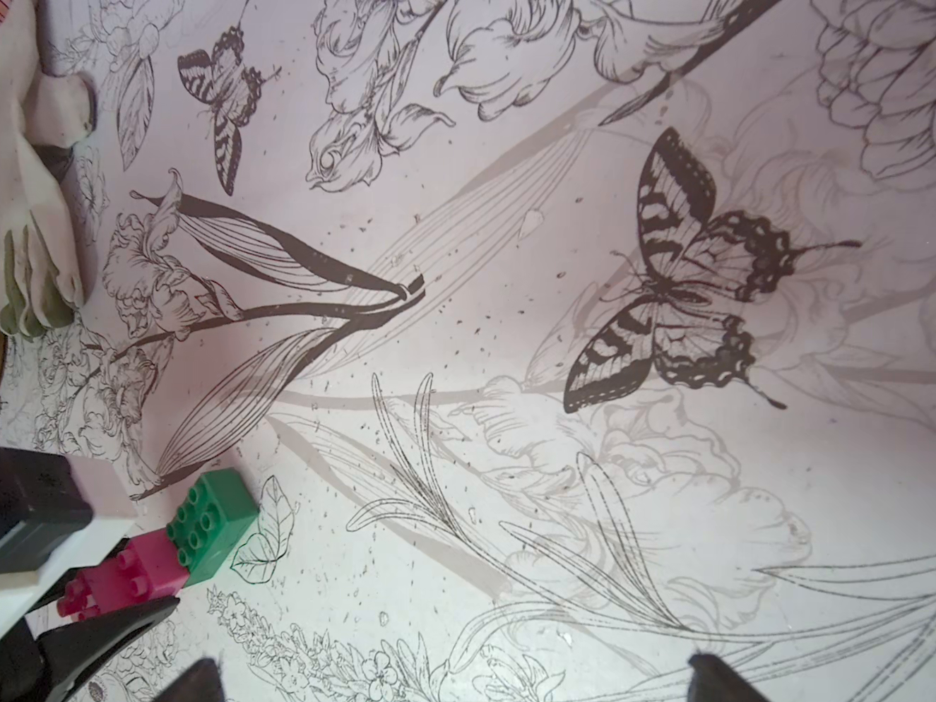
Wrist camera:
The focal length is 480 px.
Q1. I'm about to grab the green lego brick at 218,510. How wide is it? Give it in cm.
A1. Around 4 centimetres, I'd say.

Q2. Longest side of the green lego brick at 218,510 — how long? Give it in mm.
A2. close to 55 millimetres

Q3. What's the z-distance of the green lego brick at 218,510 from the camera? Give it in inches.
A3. I'd estimate 10 inches.

